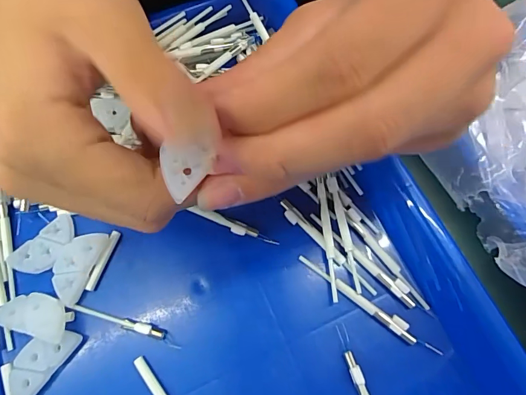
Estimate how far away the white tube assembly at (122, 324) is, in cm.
20.6
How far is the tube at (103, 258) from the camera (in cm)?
21.7
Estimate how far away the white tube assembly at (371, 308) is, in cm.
20.7
